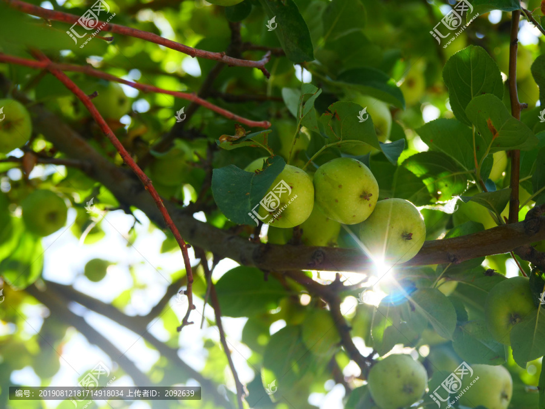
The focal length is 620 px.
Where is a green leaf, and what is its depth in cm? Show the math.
Location: (470, 79)
Endpoints: (456, 117), (482, 48)
Size in the image = √((482 − 456)² + (117 − 48)²) = 74 px
Physical size ≈ 5.1 cm
Distance from the camera = focal length × physical size / size in the image = 620 × 5.1 / 74 = 42.7 cm
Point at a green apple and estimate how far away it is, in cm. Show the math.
Location: (508, 306)
Endpoints: (494, 338), (521, 277)
Size in the image = √((521 − 494)² + (338 − 277)²) = 67 px
Physical size ≈ 4.6 cm
Distance from the camera = focal length × physical size / size in the image = 620 × 4.6 / 67 = 42.6 cm
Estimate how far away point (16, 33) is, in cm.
32.0
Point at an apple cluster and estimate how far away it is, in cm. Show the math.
Location: (344, 207)
Endpoints: (245, 169), (424, 235)
Size in the image = √((424 − 245)² + (235 − 169)²) = 191 px
Physical size ≈ 12.5 cm
Distance from the camera = focal length × physical size / size in the image = 620 × 12.5 / 191 = 40.6 cm
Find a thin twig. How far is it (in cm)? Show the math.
Location: (139, 173)
Endpoints: (40, 52), (192, 309)
Size in the image = √((192 − 40)² + (309 − 52)²) = 299 px
Physical size ≈ 18.8 cm
Distance from the camera = focal length × physical size / size in the image = 620 × 18.8 / 299 = 39.0 cm
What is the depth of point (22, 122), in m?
0.513
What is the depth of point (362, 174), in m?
0.402
